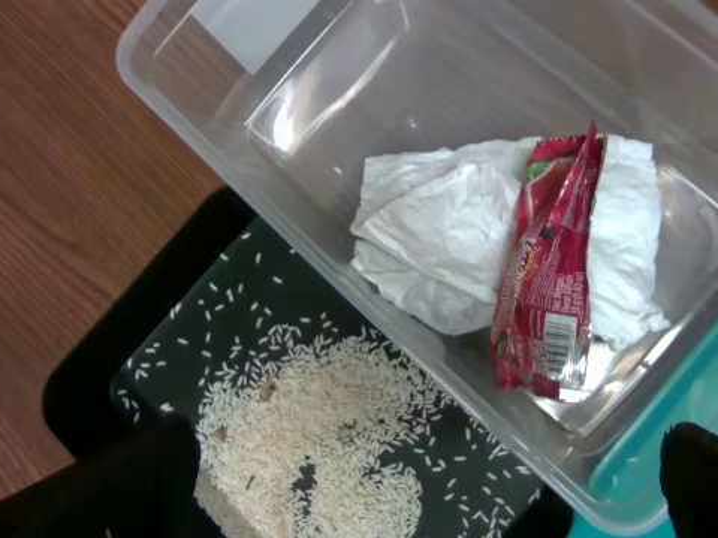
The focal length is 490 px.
Whats the length of the small red printed wrapper near <542, 314> 12.9 centimeters
What's the distance to the small red printed wrapper near <542, 314> from the camera position? 24.5 centimeters
